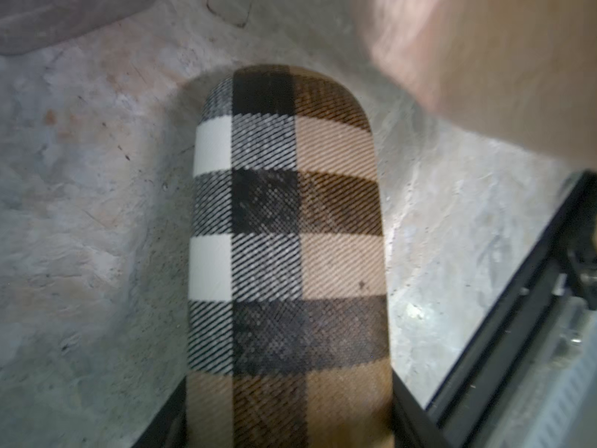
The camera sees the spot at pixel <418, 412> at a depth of 0.07 metres.
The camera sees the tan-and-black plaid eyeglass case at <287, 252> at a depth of 0.07 metres.
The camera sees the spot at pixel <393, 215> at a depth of 0.15 metres.
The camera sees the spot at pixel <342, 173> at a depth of 0.08 metres.
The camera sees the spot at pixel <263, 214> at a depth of 0.08 metres.
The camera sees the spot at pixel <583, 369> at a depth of 0.21 metres.
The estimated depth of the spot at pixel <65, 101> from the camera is 0.09 metres.
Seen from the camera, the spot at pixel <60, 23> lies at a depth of 0.09 metres.
